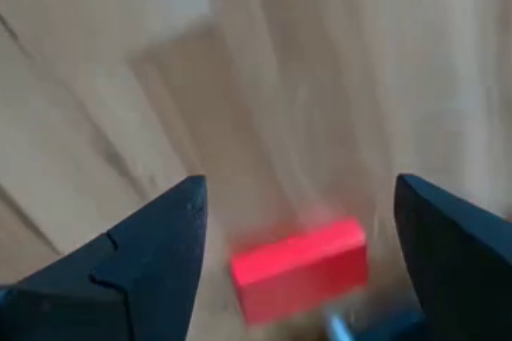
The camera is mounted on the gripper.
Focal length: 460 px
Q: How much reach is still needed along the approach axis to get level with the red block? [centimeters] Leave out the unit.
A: 6.5
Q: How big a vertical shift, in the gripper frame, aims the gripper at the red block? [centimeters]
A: 7.4 down
